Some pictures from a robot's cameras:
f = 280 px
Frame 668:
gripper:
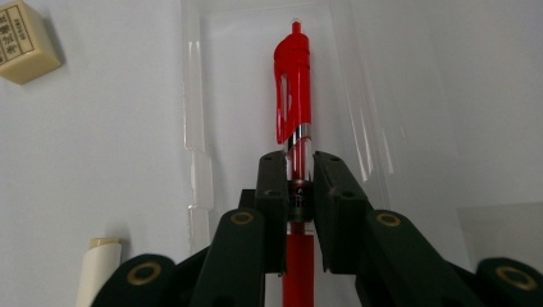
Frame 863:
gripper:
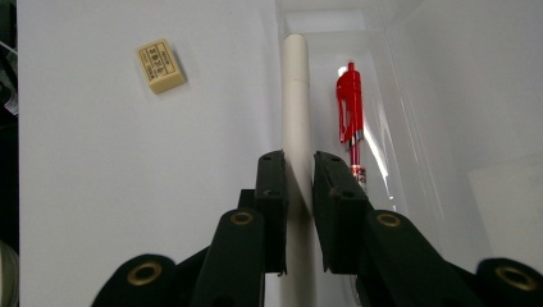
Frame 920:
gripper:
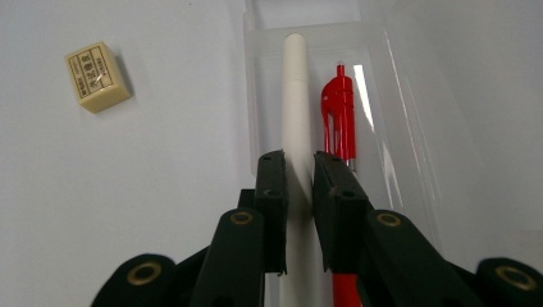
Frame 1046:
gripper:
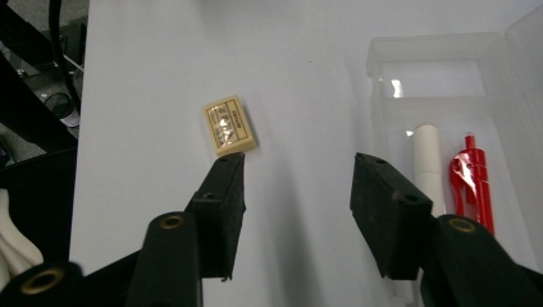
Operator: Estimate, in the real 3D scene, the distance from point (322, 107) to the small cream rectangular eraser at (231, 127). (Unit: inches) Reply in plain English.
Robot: Roughly 2.3 inches.
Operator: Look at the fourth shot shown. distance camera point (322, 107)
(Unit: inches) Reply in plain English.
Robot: Depth: 6.8 inches.
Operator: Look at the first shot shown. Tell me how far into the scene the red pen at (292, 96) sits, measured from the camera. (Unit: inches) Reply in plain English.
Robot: Somewhere near 3.7 inches.
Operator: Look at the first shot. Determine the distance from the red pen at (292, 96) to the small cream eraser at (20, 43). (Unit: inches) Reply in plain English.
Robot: Around 5.1 inches, point to point.
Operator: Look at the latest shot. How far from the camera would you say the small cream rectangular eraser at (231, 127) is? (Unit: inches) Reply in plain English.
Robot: I'd say 6.3 inches.
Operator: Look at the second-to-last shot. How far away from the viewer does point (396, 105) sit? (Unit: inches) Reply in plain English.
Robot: Looks like 5.8 inches.
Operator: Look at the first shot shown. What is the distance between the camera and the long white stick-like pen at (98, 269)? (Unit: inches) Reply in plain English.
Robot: It's about 4.2 inches away.
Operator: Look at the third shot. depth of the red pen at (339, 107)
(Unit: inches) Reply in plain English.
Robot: Maybe 5.4 inches.
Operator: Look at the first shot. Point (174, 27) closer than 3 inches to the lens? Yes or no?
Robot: no
